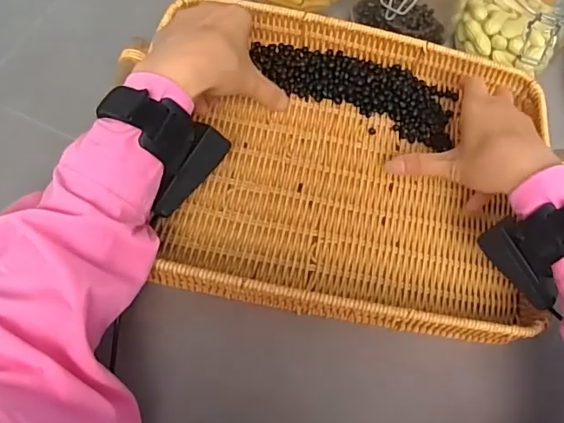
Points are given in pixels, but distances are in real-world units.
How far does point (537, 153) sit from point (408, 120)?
0.519 feet

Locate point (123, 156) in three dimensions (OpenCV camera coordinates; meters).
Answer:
(-0.090, -0.030, 0.293)

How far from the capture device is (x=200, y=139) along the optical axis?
35.5 centimetres

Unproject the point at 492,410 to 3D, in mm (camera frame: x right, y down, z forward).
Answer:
(154, 152, 359)

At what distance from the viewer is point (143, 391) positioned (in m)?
0.351

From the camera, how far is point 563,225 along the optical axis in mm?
286

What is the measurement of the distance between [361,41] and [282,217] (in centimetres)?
17.7

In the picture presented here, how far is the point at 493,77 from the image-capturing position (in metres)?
0.452

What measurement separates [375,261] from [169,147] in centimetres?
18.2

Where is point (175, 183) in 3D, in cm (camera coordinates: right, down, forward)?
(-7.1, -1.8, 35.0)

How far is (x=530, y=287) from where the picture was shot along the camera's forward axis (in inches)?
13.37

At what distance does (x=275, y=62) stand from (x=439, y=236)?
209 mm

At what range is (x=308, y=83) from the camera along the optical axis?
0.456 m

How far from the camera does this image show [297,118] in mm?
451

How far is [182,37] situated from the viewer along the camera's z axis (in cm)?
33.8

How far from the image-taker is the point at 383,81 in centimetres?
46.3

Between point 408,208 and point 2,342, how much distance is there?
317 millimetres
